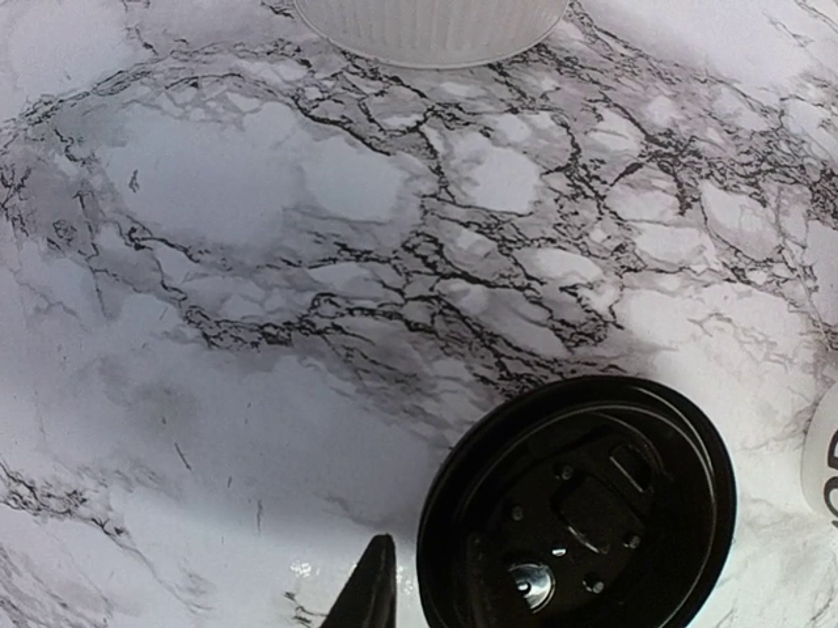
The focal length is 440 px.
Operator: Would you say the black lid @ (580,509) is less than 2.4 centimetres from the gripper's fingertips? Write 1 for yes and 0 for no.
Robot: 0
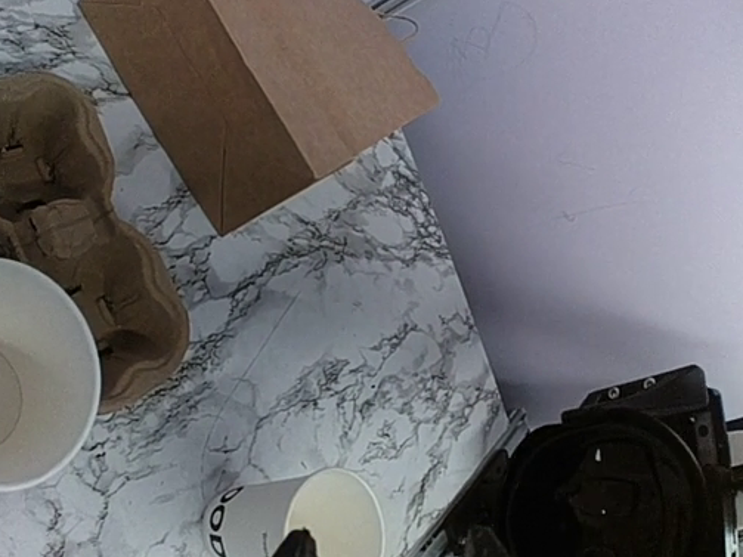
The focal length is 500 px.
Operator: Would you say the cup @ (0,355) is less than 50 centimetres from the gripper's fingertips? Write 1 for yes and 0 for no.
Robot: 1
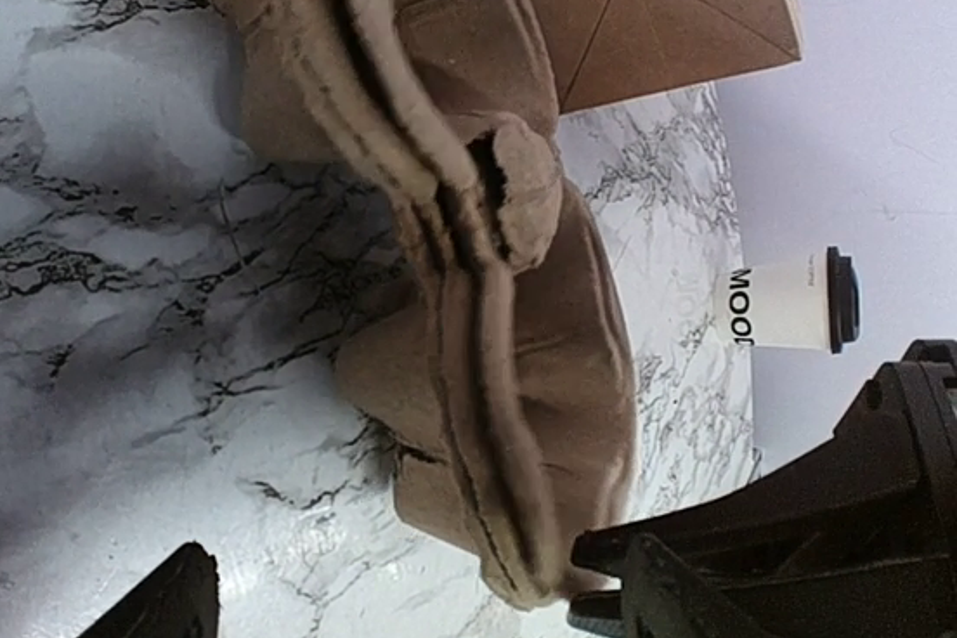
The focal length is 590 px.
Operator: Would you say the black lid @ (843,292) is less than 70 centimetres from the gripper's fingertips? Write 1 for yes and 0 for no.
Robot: 1
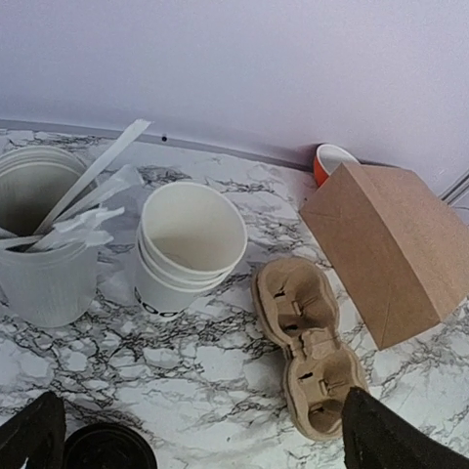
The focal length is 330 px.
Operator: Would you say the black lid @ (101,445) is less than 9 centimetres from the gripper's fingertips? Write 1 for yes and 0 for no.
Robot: 0
